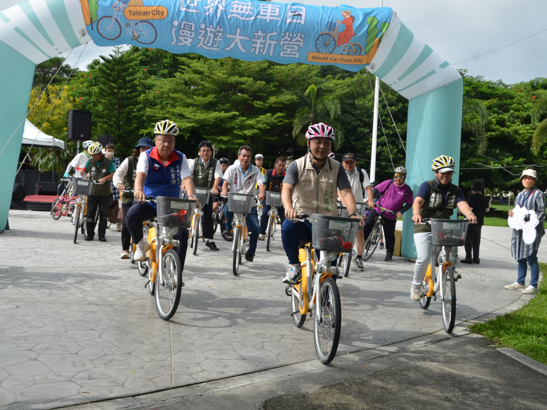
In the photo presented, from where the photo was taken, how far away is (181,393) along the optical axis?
3.74 m

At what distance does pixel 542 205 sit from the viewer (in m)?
8.23

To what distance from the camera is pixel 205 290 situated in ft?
23.6

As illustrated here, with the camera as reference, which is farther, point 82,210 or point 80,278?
point 82,210

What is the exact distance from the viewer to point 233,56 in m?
11.4

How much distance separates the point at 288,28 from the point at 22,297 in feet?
24.6

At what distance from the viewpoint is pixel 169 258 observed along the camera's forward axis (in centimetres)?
562

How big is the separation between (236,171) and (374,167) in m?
19.3

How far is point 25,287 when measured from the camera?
6.60 meters

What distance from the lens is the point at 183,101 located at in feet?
127

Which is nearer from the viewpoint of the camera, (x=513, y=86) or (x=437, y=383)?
(x=437, y=383)

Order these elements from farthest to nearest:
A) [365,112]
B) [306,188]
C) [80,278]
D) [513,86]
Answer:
[513,86] > [365,112] > [80,278] > [306,188]

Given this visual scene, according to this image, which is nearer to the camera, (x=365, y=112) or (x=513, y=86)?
(x=365, y=112)

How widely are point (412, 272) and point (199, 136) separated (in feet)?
109

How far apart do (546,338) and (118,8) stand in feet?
30.4

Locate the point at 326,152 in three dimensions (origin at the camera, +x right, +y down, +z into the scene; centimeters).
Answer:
(52, -52, 548)

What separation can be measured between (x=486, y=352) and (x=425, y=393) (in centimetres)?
150

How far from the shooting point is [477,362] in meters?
4.87

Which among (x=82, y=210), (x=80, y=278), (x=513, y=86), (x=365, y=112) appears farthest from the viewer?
(x=513, y=86)

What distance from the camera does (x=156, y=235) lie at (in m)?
6.19

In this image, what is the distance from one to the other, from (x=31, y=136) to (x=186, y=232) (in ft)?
66.2

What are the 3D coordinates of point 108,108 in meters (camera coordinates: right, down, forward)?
(-12.09, -7.08, 40.42)

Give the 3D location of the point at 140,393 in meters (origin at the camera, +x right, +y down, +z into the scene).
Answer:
(-0.88, 1.25, 3.68)
